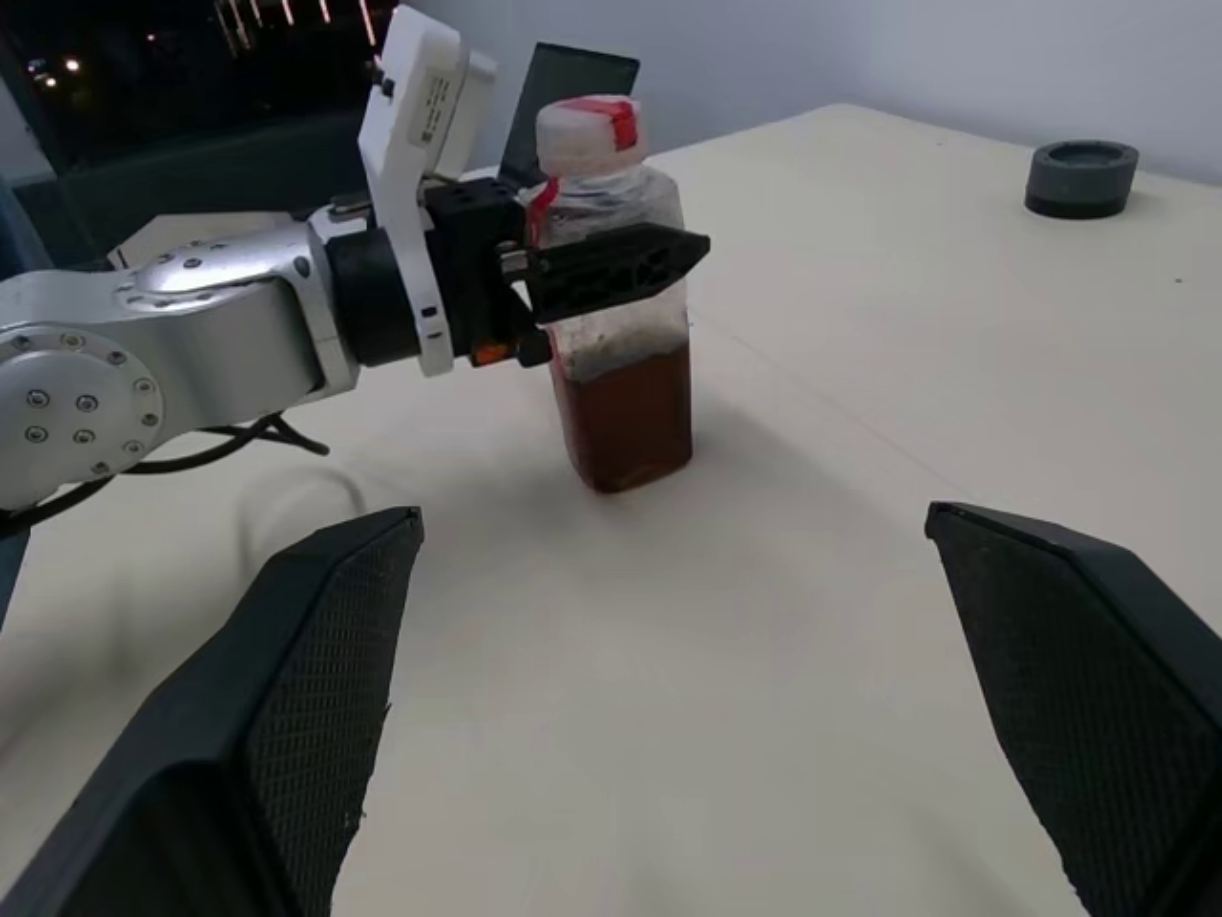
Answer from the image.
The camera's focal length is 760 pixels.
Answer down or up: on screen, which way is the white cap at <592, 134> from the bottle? Up.
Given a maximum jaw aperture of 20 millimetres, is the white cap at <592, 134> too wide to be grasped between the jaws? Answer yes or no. Yes.
